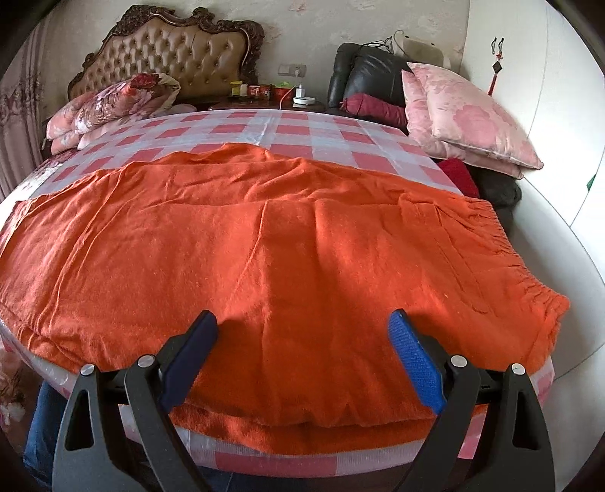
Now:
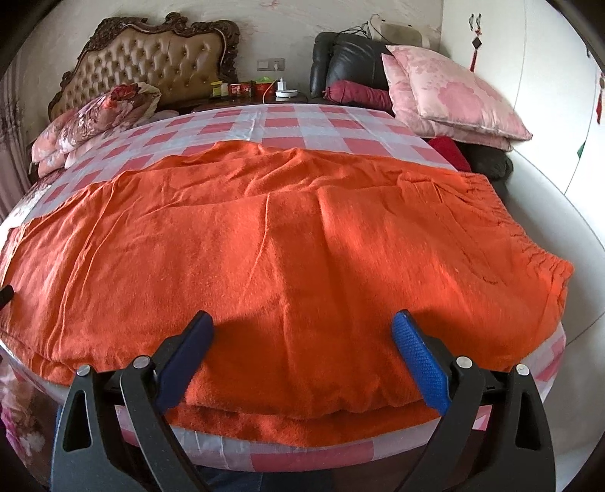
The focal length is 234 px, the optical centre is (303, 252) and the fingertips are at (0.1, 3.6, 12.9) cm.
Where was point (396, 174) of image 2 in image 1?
[398, 193]
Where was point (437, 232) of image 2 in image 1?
[431, 255]
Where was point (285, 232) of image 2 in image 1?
[277, 241]
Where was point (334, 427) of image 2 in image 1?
[299, 437]
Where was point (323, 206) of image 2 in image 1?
[318, 218]
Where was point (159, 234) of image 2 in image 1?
[158, 228]
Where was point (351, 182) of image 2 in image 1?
[351, 197]
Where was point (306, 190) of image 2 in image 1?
[304, 201]
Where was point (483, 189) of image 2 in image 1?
[485, 215]
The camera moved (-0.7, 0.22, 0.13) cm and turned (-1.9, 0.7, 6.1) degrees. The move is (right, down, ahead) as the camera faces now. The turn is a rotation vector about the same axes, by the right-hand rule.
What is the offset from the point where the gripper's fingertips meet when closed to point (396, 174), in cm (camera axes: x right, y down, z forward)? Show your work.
Match in image 1: (398, 193)
Lens distortion: too large to triangulate
Estimated depth: about 18.8 cm
Right of the camera: about 8.2 cm
Down from the camera: about -6.9 cm
Offset = (right, down, depth) - fingertips = (8.2, -6.9, 18.8) - (0.1, 3.6, 12.9) = (8.1, -10.5, 5.9) cm
Between the fingers? no
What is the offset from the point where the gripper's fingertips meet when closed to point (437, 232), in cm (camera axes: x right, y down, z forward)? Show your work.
Match in image 1: (431, 255)
Lens distortion: too large to triangulate
Estimated depth: about 14.4 cm
Right of the camera: about 9.3 cm
Down from the camera: about -1.4 cm
Offset = (right, down, depth) - fingertips = (9.3, -1.4, 14.4) - (0.1, 3.6, 12.9) = (9.2, -5.0, 1.5) cm
Between the fingers? no
